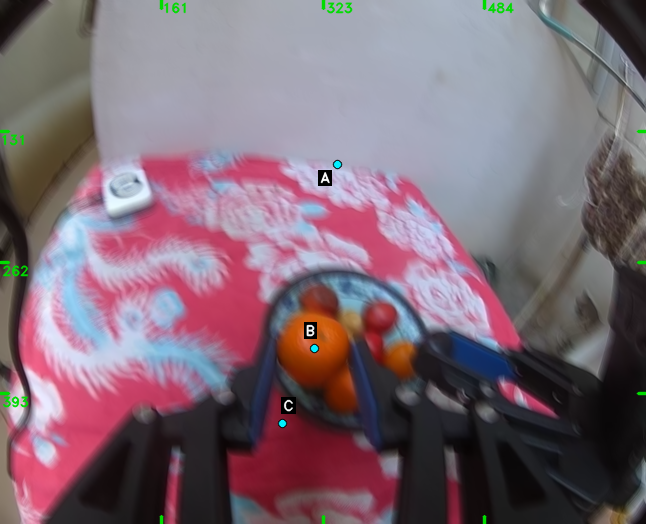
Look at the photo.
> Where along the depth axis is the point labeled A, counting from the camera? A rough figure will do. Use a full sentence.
The range from the camera to the point labeled A is 44cm.
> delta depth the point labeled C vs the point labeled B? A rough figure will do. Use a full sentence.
From the camera, the point labeled C is more distant than the point labeled B by 5cm.
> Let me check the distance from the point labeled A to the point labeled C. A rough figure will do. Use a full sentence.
The estimated distance from the point labeled C to the point labeled A is 40cm.
